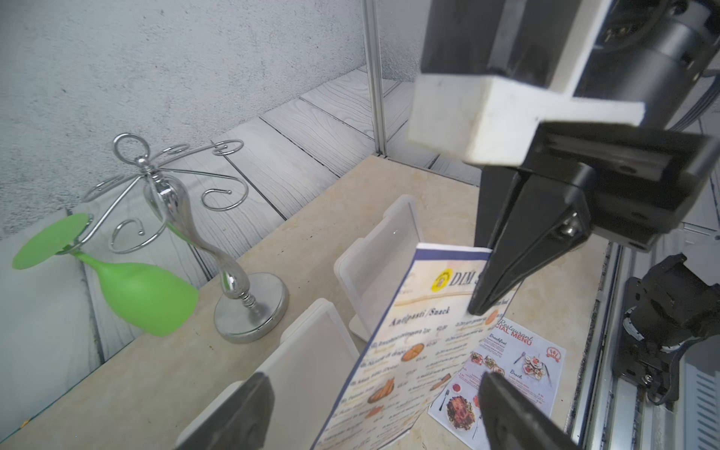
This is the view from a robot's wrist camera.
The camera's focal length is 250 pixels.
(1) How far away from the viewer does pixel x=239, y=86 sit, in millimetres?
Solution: Around 526 millimetres
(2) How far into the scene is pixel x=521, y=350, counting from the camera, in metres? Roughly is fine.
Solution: Around 0.41 metres
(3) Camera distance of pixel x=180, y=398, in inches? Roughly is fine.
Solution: Around 17 inches
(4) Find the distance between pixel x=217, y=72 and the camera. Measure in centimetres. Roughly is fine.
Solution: Around 49 centimetres
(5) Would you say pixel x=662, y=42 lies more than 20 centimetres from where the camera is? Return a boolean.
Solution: False
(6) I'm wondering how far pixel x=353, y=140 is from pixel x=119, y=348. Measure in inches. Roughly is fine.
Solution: Around 30 inches
